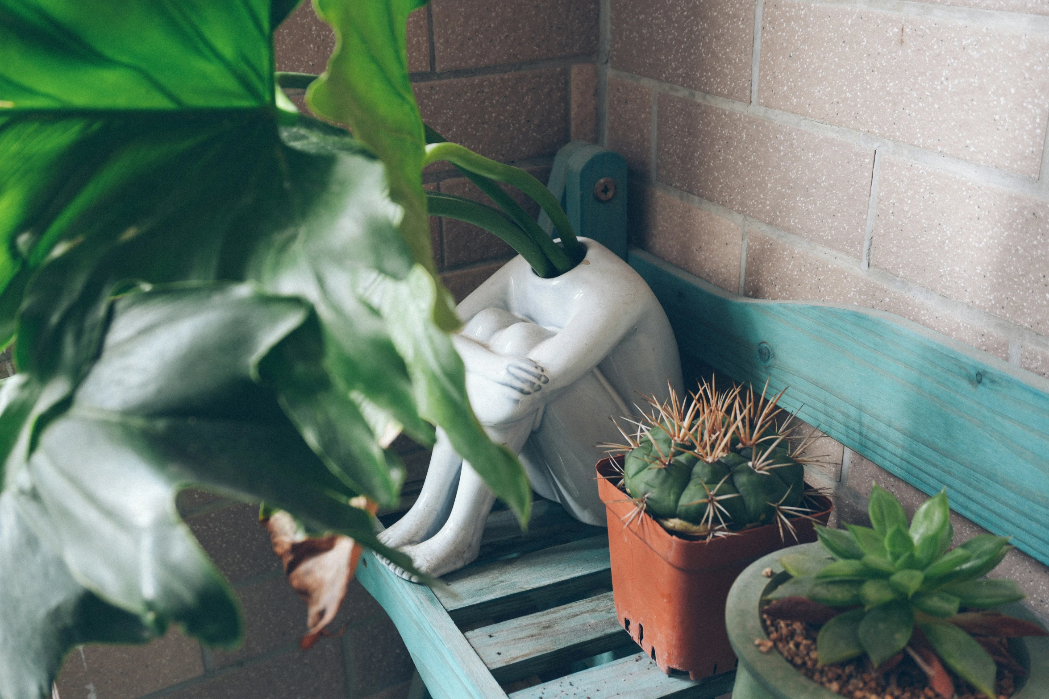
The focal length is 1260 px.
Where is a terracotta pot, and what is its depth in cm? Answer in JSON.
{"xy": [681, 581], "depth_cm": 57.2}
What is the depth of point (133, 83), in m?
0.417
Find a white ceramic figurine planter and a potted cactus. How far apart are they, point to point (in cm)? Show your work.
White ceramic figurine planter: at (543, 392), depth: about 62.0 cm
Potted cactus: at (699, 517), depth: about 56.4 cm
Offset across the image: about 8.7 cm
Depth offset = 62.0 - 56.4 = 5.6 cm
Straight-line distance = sqrt(offset across the image^2 + depth offset^2) = sqrt(8.7^2 + 5.6^2) = 10.3 cm
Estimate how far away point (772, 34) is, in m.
0.642
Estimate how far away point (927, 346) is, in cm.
57.8
